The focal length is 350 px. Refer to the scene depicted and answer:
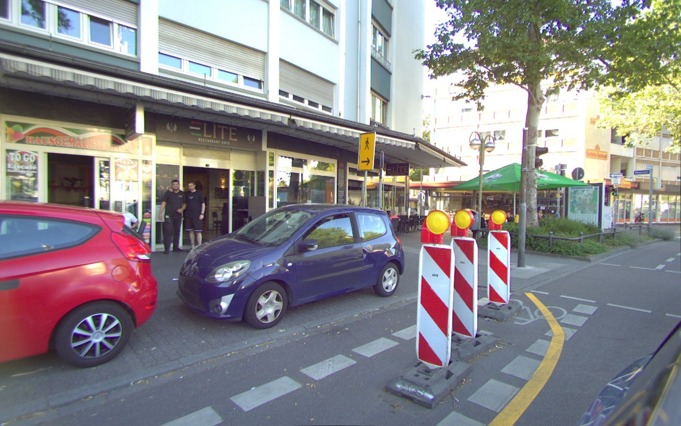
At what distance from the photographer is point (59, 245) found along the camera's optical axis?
10.2 ft

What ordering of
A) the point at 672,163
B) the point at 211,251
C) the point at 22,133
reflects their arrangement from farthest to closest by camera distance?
the point at 672,163 > the point at 22,133 > the point at 211,251

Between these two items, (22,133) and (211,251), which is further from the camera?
(22,133)

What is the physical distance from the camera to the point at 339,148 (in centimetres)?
1377

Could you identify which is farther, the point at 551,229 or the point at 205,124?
the point at 551,229

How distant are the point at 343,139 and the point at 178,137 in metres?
5.61

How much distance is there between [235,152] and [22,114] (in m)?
5.02

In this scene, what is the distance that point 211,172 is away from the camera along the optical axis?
636 inches

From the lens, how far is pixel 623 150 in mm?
32021

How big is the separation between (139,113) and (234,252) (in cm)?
476

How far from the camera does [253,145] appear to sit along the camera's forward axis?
10544mm

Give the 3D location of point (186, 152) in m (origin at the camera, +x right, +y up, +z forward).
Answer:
(-4.25, 1.55, 9.98)

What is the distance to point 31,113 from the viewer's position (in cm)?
719

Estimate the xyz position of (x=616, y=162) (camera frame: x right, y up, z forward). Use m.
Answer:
(26.12, 4.21, 32.76)

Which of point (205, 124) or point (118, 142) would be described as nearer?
point (118, 142)

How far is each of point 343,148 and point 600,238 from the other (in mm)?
9676

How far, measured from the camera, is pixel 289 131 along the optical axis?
1128cm

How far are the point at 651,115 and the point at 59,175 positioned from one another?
108ft

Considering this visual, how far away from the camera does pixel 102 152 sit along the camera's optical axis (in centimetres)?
807

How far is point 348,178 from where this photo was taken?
594 inches

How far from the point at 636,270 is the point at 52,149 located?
13208 mm

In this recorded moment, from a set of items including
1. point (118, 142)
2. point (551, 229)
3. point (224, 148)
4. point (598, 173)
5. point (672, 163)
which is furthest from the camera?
point (672, 163)

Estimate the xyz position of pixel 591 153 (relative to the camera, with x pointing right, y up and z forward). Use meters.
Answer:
(21.21, 4.44, 29.19)
